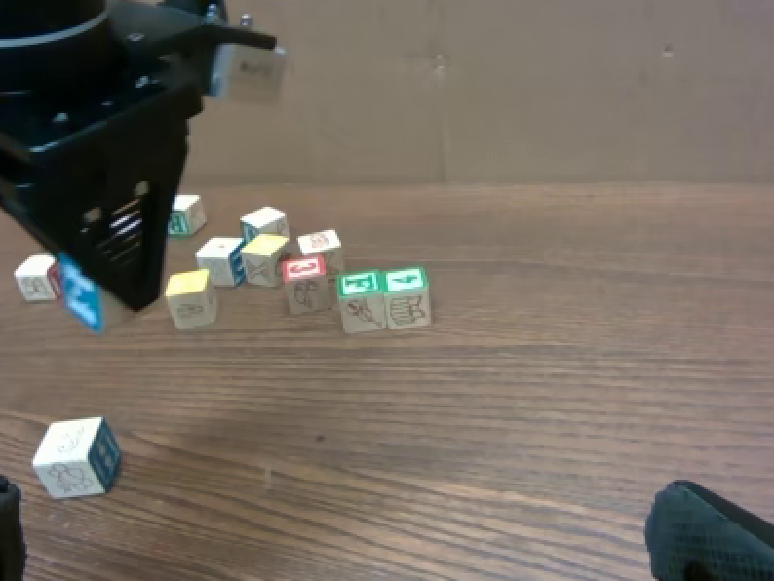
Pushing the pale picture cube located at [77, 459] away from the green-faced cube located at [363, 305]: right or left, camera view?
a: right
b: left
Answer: b
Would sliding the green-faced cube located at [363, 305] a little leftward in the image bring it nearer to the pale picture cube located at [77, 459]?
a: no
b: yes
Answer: b
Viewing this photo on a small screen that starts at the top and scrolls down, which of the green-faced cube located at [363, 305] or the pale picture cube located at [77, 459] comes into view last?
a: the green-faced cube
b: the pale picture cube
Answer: b
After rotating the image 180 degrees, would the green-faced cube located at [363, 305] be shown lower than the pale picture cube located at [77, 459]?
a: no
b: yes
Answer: b
